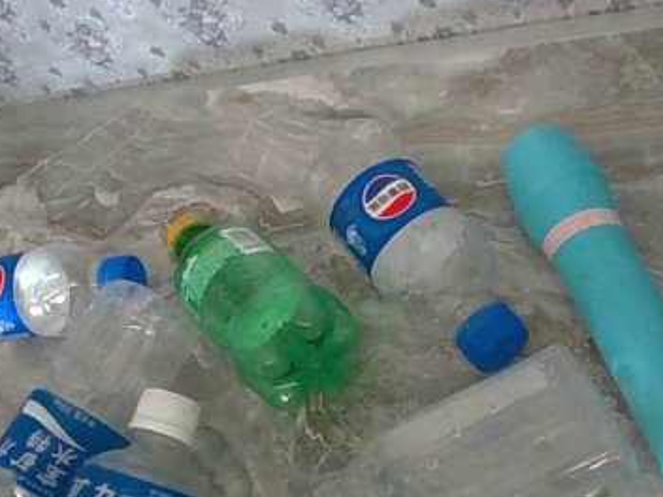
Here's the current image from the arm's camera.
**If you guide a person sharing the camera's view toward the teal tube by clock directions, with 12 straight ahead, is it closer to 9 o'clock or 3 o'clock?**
3 o'clock

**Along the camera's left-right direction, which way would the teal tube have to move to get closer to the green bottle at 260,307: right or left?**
left

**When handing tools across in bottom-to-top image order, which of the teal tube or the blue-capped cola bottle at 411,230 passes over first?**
the teal tube

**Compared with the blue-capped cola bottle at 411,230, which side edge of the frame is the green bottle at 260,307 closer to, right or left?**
left

